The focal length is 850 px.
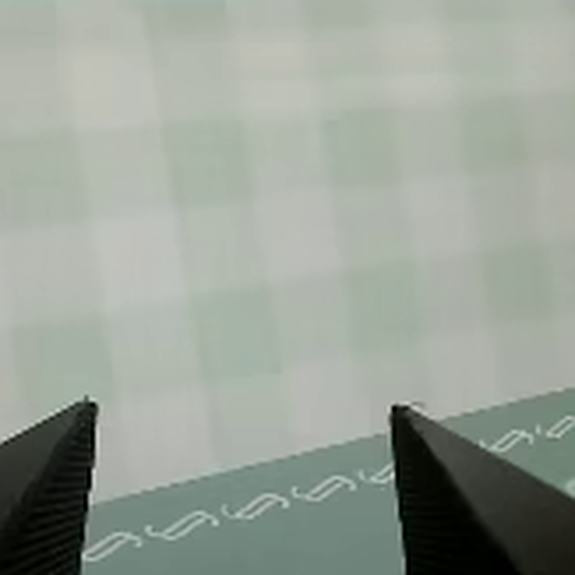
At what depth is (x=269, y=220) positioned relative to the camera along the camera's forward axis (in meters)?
0.396

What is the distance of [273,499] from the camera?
0.386 meters

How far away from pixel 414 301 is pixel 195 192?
123mm

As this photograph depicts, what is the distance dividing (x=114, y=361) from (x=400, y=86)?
197mm

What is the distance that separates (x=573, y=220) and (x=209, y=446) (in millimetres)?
235

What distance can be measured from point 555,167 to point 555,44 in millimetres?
68

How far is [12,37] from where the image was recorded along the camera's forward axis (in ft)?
1.166

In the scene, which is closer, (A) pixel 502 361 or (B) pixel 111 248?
(B) pixel 111 248

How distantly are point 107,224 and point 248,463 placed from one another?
0.125 meters

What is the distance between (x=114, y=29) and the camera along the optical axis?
1.224 feet

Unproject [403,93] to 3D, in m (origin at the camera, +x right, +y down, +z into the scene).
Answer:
(0.058, -0.097, 0.429)

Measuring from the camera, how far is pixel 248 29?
398 mm

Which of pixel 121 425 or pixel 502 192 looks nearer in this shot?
pixel 121 425

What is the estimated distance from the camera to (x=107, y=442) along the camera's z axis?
35.9 centimetres

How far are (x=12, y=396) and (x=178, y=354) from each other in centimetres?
7.3

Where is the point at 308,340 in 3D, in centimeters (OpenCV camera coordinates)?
(1.0, 2.5, 39.9)

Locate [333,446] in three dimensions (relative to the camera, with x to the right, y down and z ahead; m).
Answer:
(0.022, 0.075, 0.400)

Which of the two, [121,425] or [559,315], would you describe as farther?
[559,315]

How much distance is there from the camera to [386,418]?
1.353 feet

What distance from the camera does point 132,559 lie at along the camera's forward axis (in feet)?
1.177

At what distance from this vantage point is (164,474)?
1.205 ft
